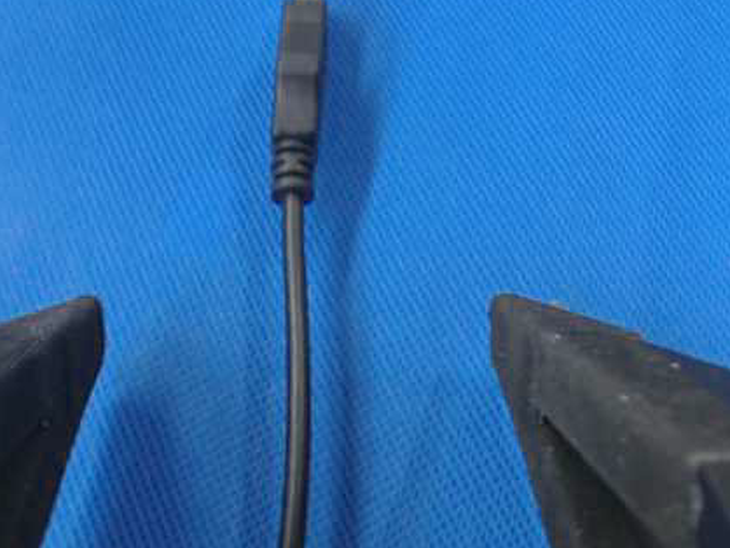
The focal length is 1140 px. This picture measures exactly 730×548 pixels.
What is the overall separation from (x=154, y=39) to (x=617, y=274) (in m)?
0.084

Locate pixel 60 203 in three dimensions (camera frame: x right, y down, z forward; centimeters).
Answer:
(-4.7, -1.1, 17.3)

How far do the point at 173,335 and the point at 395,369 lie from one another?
3.3 cm

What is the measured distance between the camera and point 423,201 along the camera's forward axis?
17.2 cm

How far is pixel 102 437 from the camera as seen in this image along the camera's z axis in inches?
6.32

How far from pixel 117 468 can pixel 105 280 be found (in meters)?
0.029

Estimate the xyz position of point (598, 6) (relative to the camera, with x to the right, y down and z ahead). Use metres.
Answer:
(0.038, -0.044, 0.186)

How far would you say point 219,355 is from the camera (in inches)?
6.44

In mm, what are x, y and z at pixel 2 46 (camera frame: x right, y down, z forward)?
(-60, -38, 186)

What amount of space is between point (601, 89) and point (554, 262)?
31 mm

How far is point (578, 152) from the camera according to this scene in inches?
6.87

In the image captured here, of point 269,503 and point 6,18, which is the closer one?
point 269,503

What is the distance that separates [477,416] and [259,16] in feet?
0.250

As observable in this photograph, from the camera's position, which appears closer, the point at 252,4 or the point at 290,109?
the point at 290,109

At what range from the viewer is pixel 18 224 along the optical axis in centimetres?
17.2

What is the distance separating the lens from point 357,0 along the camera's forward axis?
7.41 inches

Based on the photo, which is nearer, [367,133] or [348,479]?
[348,479]

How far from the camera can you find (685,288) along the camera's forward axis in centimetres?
16.5

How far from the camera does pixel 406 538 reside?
0.503 ft

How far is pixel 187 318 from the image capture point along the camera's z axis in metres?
0.166
